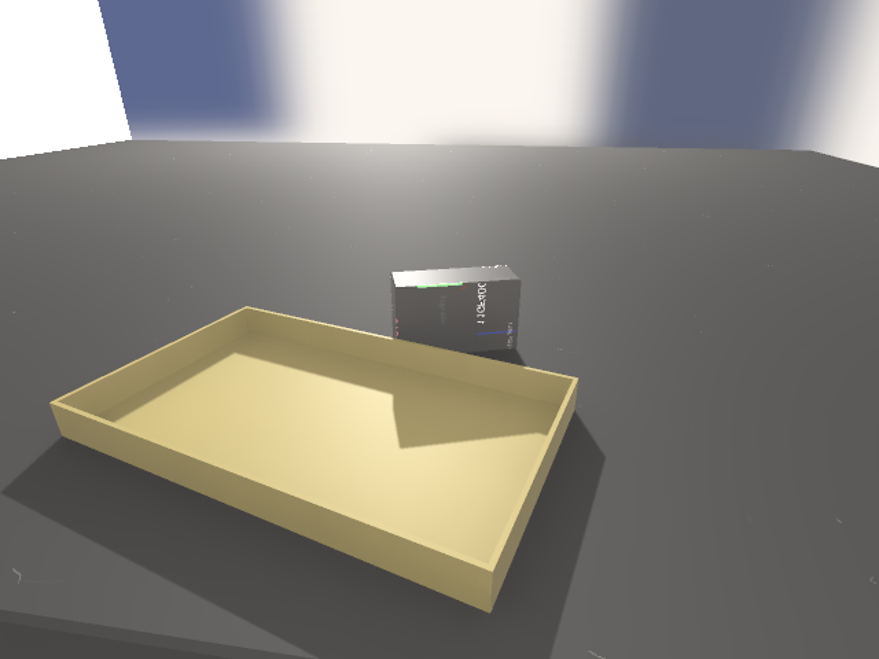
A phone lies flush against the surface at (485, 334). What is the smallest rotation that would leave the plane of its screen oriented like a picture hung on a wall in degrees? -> 0
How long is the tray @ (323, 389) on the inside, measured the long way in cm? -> 18.2
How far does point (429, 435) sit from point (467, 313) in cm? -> 7.8
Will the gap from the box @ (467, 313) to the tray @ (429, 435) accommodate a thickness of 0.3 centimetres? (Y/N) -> Y.
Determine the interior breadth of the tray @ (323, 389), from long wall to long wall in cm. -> 10.3
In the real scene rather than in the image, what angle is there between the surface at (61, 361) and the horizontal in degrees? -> 0
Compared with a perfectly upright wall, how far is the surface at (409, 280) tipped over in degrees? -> 89
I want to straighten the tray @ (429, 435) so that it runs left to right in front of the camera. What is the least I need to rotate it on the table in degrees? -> 25
